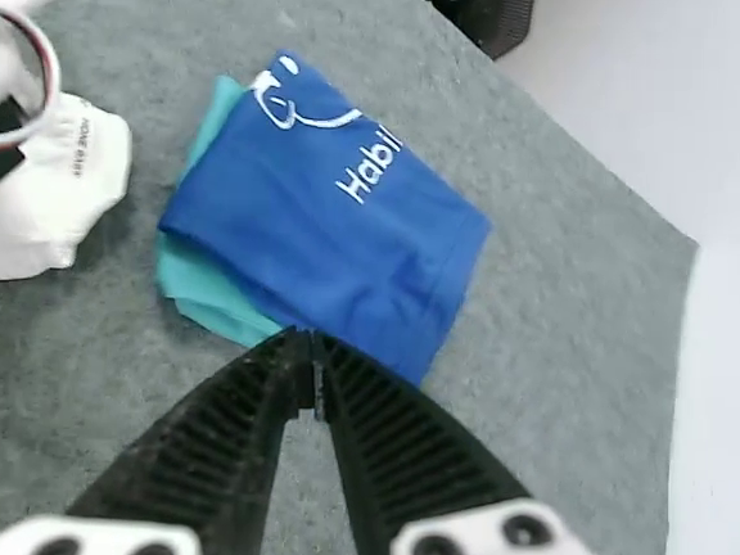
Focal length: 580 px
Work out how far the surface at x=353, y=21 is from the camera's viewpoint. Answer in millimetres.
419 mm
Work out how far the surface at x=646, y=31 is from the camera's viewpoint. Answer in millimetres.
804 mm
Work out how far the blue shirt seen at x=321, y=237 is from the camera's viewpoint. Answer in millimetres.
326 mm
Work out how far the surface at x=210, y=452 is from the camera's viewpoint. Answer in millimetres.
94 mm
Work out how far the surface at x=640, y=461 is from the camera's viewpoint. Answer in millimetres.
490 mm
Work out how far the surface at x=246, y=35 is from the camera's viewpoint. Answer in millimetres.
366 mm
